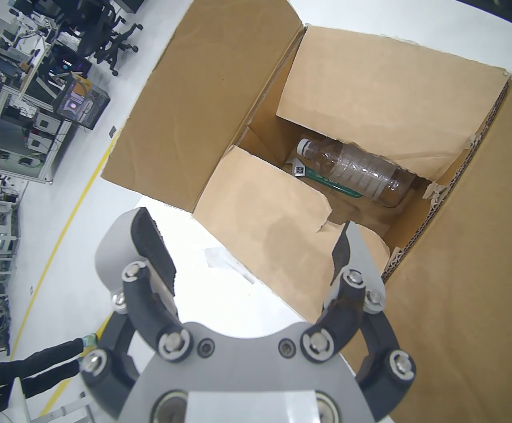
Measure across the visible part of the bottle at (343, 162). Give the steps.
Real size ≈ 17.7 cm
Edge pixels: (300, 141), (406, 193)
Size in the image = √((406 − 300)² + (193 − 141)²) = 118 px
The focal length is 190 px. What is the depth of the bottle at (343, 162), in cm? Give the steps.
Distance = focal length × real size ÷ size in the image = 190 × 17.7 ÷ 118 = 28.5 cm
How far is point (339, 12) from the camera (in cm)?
39.3
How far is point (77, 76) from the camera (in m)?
1.96
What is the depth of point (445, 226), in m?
0.15
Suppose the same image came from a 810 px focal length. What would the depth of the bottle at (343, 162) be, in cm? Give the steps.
Distance = focal length × real size ÷ size in the image = 810 × 17.7 ÷ 118 = 121.5 cm
